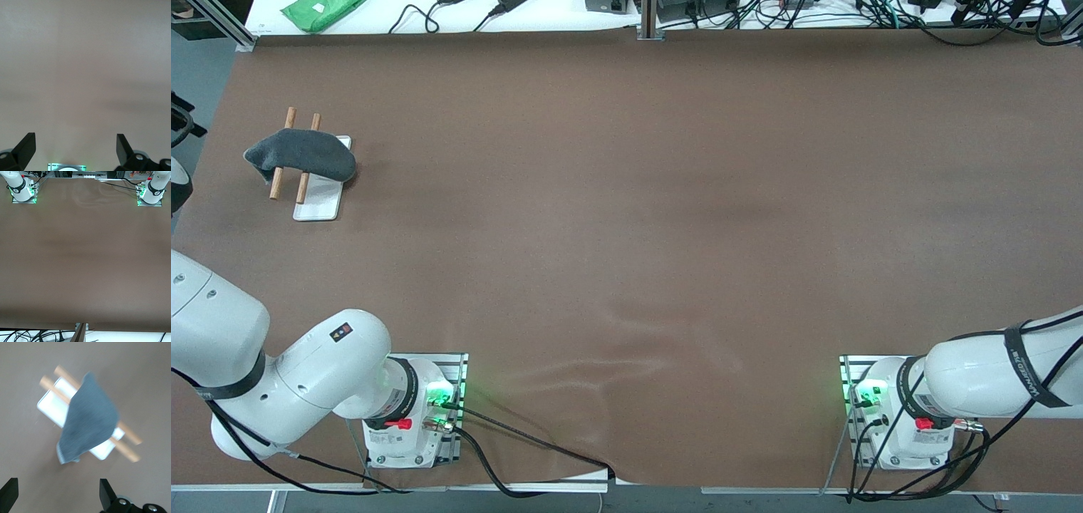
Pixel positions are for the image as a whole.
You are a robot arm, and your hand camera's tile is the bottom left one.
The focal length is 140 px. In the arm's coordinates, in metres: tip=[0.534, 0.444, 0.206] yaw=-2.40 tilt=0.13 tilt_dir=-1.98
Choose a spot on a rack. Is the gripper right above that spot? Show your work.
Rack: pixel (51, 402)
Going straight down, the gripper lands at: (55, 449)
Offset right in the image ≈ -0.008 m
Offset up in the image ≈ 0.126 m
Image right, in the arm's axes = (cos(yaw), sin(yaw)) = (cos(-2.40), sin(-2.40)) = (-0.737, -0.675)
Image up, in the arm's axes = (-sin(yaw), cos(yaw)) = (0.675, -0.737)
Move = offset right * image right + offset up * image up = -0.008 * (-0.737, -0.675) + 0.126 * (0.675, -0.737) = (0.091, -0.087) m
Goal = tip + move = (0.534, 0.444) + (0.091, -0.087) = (0.625, 0.357) m
Distance to move = sqrt(0.091^2 + (-0.087)^2) = 0.126 m
Lined up (within 0.02 m)? 0.126 >= 0.02, so no
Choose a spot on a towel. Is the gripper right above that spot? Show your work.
Towel: pixel (90, 418)
Going straight down, the gripper lands at: (55, 449)
Offset right in the image ≈ 0.056 m
Offset up in the image ≈ 0.076 m
Image right, in the arm's axes = (cos(yaw), sin(yaw)) = (cos(-2.40), sin(-2.40)) = (-0.737, -0.675)
Image up, in the arm's axes = (-sin(yaw), cos(yaw)) = (0.675, -0.737)
Move = offset right * image right + offset up * image up = 0.056 * (-0.737, -0.675) + 0.076 * (0.675, -0.737) = (0.010, -0.094) m
Goal = tip + move = (0.534, 0.444) + (0.010, -0.094) = (0.544, 0.350) m
Distance to move = sqrt(0.010^2 + (-0.094)^2) = 0.095 m
Lined up (within 0.02 m)? 0.095 >= 0.02, so no
